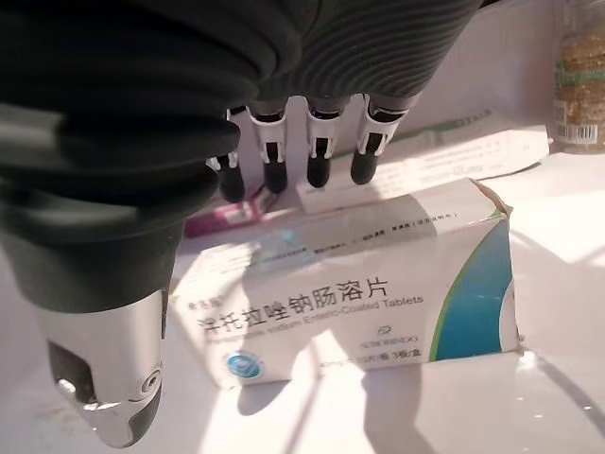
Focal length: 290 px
Question: Depth reading at pixel (43,380) in millimeters?
Answer: The estimated depth of pixel (43,380) from the camera is 205 mm.

